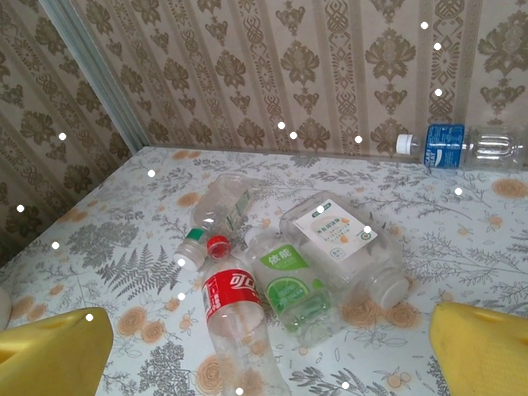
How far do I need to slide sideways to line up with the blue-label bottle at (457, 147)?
Right: 26.3 cm
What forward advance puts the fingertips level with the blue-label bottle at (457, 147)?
35.4 cm
